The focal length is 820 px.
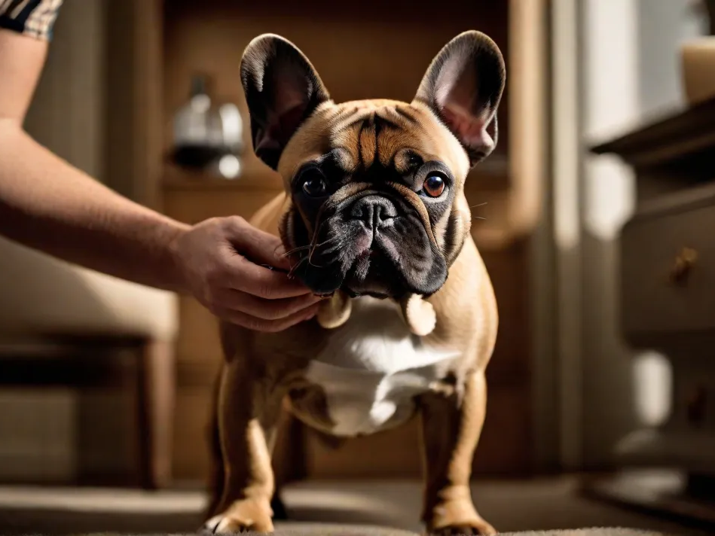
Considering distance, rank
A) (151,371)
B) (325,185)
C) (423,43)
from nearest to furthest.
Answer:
(325,185) < (151,371) < (423,43)

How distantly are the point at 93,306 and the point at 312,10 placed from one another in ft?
2.90

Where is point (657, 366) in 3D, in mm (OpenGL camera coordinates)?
(669, -221, -1828)

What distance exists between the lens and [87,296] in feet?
4.90

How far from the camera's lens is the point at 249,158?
1.92 m

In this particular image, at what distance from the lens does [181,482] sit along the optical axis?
1.61 meters

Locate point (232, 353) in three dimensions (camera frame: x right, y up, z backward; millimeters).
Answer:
(-109, -74, -710)

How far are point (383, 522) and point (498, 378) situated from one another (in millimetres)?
955

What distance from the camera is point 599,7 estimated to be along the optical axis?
1.89 m

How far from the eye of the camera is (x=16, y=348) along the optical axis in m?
1.63

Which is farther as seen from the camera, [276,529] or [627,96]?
[627,96]

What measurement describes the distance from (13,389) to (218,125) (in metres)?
0.78

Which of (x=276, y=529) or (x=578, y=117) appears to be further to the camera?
(x=578, y=117)

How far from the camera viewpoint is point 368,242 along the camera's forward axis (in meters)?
0.58

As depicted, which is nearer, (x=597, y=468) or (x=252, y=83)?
(x=252, y=83)

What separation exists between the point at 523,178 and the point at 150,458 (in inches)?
38.8

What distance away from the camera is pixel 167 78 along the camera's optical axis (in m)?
1.95

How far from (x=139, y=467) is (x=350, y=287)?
1.01m

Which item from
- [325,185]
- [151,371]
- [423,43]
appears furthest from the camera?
[423,43]

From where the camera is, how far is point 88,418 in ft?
6.43

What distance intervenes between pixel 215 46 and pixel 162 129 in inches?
9.1

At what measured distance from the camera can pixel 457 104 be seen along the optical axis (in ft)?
2.11

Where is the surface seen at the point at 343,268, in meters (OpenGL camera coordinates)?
(-0.01, 0.00, -0.57)
